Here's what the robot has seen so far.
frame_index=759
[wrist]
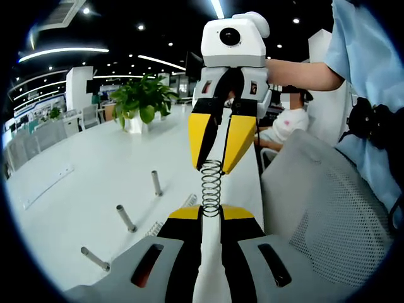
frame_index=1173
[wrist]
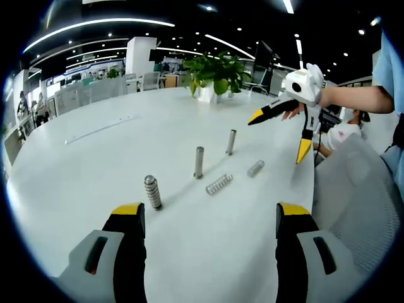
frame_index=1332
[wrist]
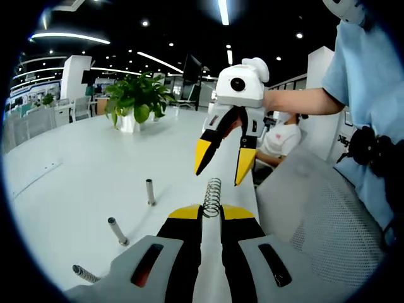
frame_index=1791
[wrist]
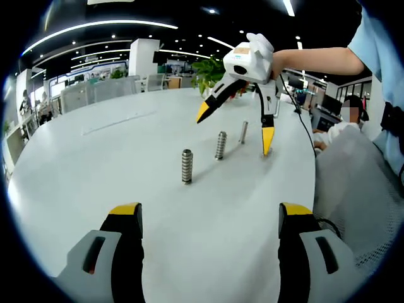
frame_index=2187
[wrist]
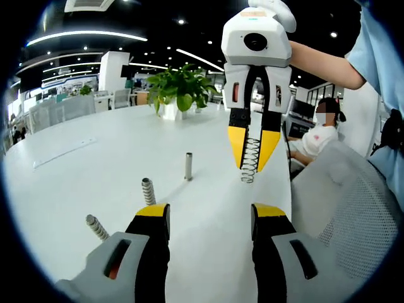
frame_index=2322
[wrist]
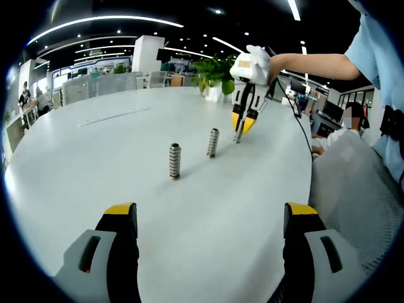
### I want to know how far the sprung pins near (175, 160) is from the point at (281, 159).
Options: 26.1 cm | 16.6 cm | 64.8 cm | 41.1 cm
26.1 cm

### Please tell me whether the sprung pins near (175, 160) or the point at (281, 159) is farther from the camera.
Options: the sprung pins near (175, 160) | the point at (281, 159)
the point at (281, 159)

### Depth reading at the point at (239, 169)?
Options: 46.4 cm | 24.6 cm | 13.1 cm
24.6 cm

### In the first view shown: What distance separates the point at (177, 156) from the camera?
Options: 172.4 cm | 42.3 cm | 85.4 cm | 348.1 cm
42.3 cm

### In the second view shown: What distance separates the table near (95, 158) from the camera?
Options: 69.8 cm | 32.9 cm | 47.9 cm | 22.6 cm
22.6 cm

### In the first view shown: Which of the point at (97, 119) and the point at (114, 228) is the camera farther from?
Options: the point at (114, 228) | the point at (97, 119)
the point at (97, 119)

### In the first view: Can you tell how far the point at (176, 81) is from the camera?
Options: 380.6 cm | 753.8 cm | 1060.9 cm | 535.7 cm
535.7 cm

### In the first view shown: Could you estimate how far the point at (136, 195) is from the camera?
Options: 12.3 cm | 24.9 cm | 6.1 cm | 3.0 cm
24.9 cm

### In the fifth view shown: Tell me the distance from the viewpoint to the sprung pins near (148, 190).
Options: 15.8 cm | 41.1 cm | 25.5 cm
15.8 cm

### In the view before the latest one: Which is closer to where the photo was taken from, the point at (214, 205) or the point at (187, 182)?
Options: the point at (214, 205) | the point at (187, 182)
the point at (214, 205)

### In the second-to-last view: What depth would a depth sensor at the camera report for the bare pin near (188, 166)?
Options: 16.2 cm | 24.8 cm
24.8 cm

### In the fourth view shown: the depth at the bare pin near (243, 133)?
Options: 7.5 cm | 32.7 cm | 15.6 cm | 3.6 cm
32.7 cm

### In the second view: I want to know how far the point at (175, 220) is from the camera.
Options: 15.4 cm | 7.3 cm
15.4 cm

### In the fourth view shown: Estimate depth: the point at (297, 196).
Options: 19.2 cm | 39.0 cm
19.2 cm

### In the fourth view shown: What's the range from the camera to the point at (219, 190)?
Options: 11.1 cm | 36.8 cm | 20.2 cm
20.2 cm

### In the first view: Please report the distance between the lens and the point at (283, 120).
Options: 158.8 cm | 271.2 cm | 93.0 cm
93.0 cm

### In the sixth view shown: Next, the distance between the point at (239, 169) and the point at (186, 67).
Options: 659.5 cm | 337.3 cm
659.5 cm

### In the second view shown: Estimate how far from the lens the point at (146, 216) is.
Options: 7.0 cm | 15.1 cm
15.1 cm

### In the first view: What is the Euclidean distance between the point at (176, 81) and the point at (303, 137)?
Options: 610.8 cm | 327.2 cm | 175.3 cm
610.8 cm

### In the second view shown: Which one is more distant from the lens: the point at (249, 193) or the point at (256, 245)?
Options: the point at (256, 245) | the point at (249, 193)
the point at (249, 193)

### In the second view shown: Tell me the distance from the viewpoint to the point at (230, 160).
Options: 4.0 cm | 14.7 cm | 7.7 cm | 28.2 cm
28.2 cm

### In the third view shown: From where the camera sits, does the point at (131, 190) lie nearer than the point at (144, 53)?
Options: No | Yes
Yes

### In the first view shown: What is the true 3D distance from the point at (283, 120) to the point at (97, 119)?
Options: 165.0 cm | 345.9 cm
345.9 cm

